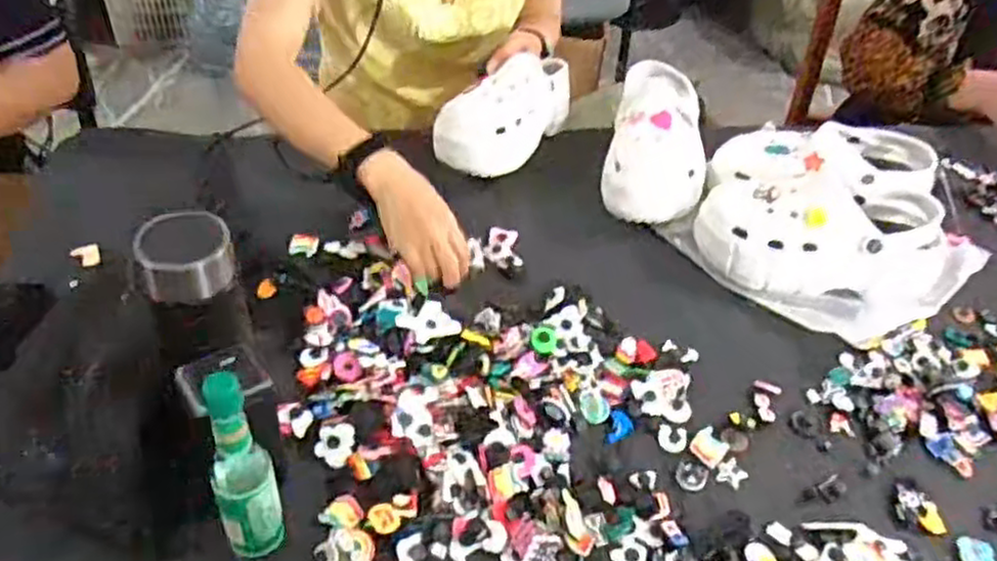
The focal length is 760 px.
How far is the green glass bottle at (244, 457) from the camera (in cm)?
50.3
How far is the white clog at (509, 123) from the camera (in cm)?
94.0
